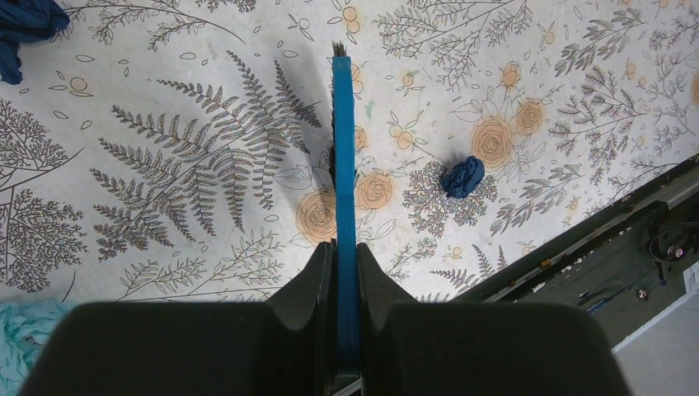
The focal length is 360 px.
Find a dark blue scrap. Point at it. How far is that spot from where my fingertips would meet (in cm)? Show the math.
Where the fingertips would meet: at (346, 246), depth ≈ 14.9 cm
Dark blue scrap: at (462, 179), depth ≈ 26.1 cm
Ahead = object depth - fingertip depth = 26.1 - 14.9 = 11.2 cm
Right of the fingertips ≈ 8.4 cm
Down from the fingertips ≈ -3.5 cm
Total distance = sqrt(ahead^2 + right^2 + down^2) = sqrt(11.2^2 + 8.4^2 + (-3.5)^2) = 14.4 cm
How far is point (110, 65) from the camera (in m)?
0.194
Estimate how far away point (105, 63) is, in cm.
19.3
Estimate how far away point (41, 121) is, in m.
0.188
